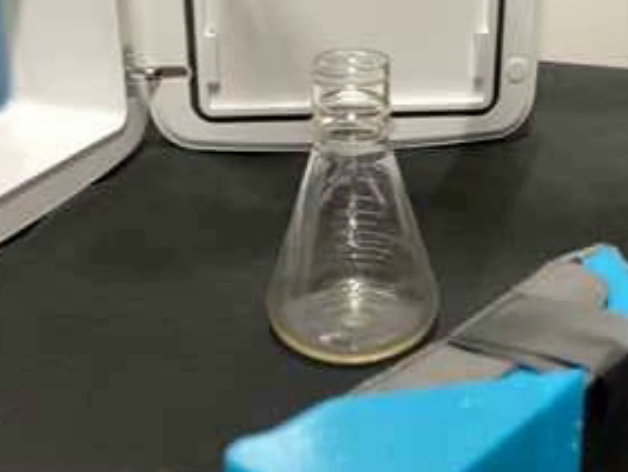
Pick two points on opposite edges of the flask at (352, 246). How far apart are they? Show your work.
Actual size: about 13.7 cm
Endpoints: (352, 50), (352, 361)
Size in the image = 361 - 50 = 311 px
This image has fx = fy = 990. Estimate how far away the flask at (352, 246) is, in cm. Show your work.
Depth = focal length * actual size / size in the image = 990 * 13.7 / 311 = 43.6 cm
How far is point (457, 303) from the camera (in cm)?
49.6
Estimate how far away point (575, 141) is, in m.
0.715
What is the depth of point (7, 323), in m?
0.467
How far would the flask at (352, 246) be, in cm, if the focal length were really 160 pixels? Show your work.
Depth = focal length * actual size / size in the image = 160 * 13.7 / 311 = 7.0 cm
